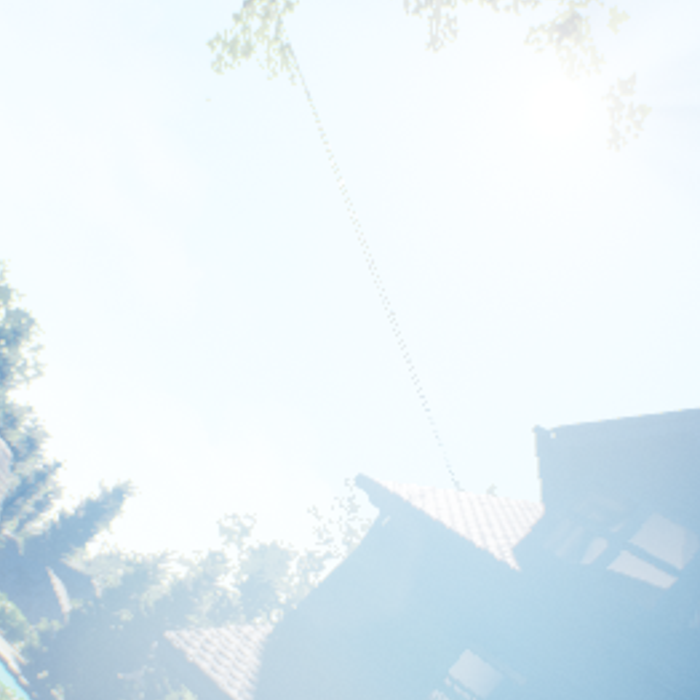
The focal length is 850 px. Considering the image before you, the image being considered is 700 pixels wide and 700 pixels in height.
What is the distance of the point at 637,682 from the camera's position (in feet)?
30.0

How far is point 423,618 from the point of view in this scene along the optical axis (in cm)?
1044

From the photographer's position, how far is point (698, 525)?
1074 cm

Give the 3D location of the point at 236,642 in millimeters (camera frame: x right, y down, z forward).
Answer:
(-1369, 3636, 10164)

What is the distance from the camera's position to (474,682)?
50.5ft

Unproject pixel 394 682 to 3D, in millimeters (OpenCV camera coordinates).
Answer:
(548, 4060, 9865)

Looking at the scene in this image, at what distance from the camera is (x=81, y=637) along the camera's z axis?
188 ft

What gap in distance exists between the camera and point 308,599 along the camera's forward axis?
1092 cm

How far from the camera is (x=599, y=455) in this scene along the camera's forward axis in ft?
39.2

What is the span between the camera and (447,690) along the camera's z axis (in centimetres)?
966

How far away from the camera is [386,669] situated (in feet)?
32.9

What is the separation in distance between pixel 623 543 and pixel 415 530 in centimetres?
277

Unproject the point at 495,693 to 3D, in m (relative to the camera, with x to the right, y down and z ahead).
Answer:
(2.95, 6.97, 16.30)
